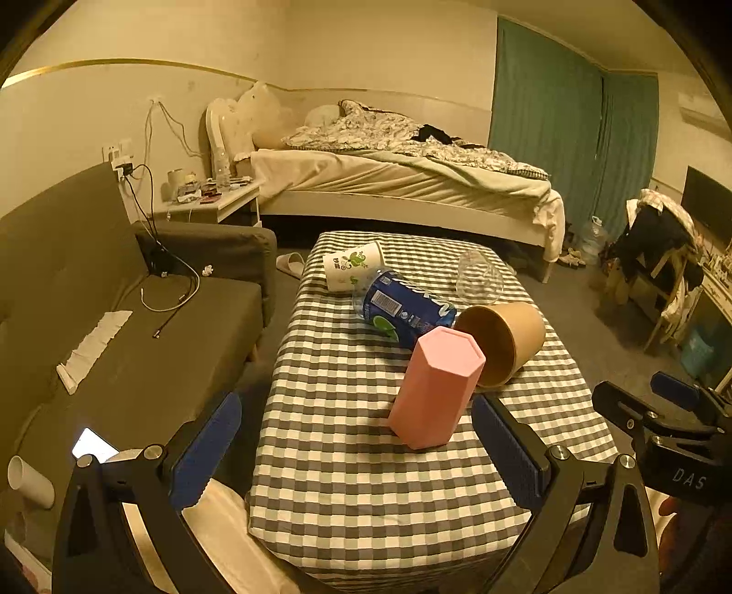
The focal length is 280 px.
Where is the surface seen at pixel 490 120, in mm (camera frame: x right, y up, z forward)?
(1407, 2015, 2193)

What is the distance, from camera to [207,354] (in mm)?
567

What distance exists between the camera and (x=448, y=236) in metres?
1.634

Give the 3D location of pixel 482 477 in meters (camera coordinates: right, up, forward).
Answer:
(0.112, -0.145, 0.199)

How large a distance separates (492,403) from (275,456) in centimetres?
18.7

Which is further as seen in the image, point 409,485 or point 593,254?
point 593,254

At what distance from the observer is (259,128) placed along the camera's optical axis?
1547 mm

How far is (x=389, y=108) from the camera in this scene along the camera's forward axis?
7.388ft

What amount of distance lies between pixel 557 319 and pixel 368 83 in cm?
264.1

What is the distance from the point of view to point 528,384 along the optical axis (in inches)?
11.23

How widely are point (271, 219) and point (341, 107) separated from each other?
3.366ft

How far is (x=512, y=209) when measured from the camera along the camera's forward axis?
52.67 inches

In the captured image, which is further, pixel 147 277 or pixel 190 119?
pixel 190 119

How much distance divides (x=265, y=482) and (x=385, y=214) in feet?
4.697

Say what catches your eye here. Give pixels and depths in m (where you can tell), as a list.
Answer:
- clear plastic cup (478, 276)
- white printed paper cup (352, 265): 0.372 m
- blue-labelled bottle (405, 308): 0.295 m
- pink hexagonal cup (434, 385): 0.186 m
- checkered table (366, 479): 0.200 m
- bed (402, 182): 1.343 m

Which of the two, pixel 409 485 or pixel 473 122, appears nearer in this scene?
pixel 409 485

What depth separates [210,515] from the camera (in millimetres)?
146

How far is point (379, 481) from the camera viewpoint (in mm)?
199
